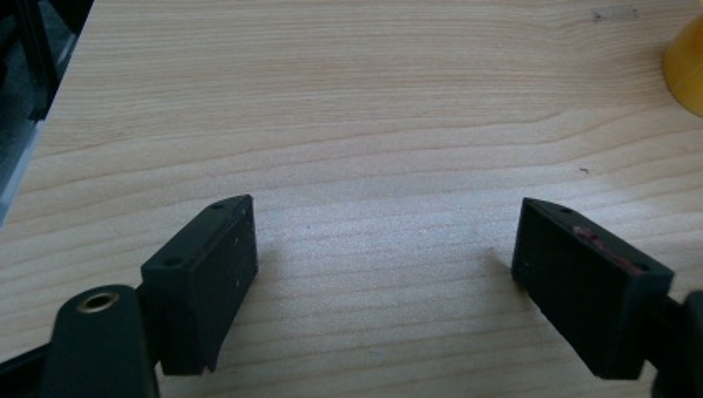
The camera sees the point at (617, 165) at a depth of 12 centimetres.
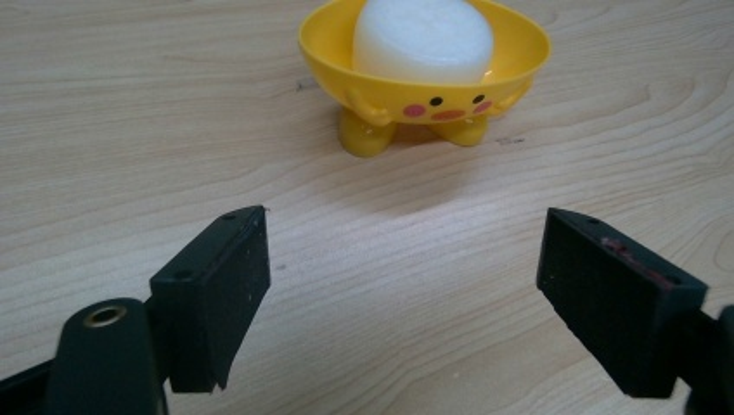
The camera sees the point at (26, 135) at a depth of 18 centimetres.
